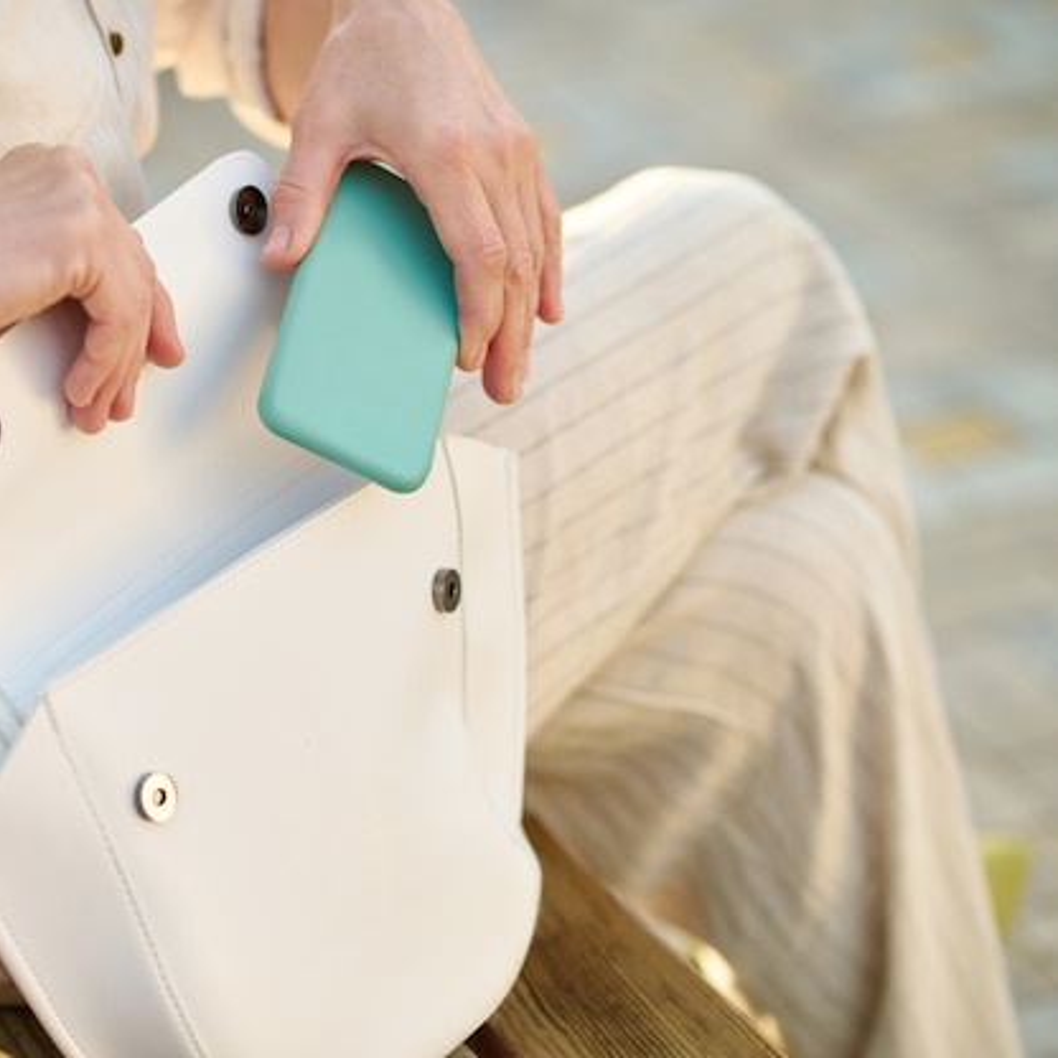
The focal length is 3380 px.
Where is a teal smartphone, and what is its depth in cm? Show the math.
Pixel: (367, 336)
Opposite edges: (357, 471), (380, 166)
Span in pixels = sqrt((380 - 357)**2 + (471 - 166)**2) = 306 px
True span ~ 12.5 cm
Distance from the camera = focal length * true span / span in pixels = 3380 * 12.5 / 306 = 138.1 cm
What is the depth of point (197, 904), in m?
1.302
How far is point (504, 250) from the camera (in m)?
1.439
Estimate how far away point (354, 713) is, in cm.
135.8
